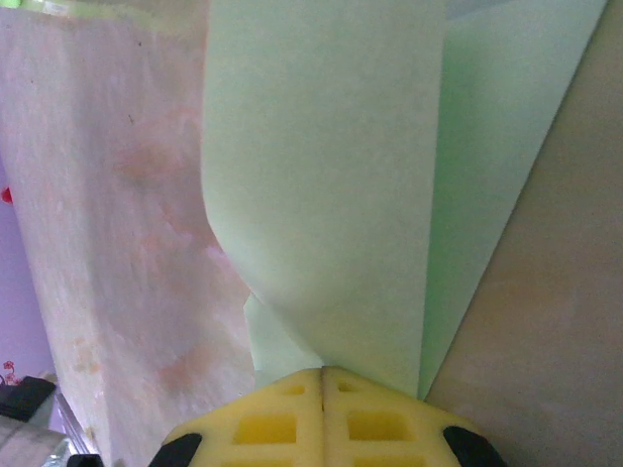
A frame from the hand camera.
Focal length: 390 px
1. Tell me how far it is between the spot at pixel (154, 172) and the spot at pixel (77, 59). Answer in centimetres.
9.4 cm or so.
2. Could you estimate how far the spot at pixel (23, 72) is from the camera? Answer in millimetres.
291 mm, roughly.
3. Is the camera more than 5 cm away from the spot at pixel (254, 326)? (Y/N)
Y.
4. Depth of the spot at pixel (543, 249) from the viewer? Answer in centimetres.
Around 5.5 cm.
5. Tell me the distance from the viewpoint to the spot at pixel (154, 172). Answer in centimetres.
The depth is 14.9 cm.
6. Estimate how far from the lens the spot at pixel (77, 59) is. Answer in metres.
Roughly 0.191 m.
